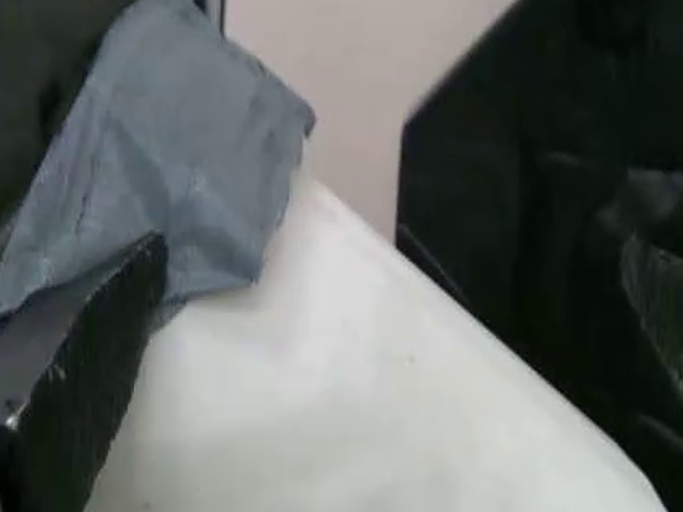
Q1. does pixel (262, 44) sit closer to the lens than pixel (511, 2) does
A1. Nope.

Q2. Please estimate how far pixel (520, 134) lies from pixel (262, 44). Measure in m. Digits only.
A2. 0.434

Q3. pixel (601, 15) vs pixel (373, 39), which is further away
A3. pixel (373, 39)

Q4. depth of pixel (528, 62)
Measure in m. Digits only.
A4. 0.389

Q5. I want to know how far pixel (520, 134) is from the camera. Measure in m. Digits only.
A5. 0.411

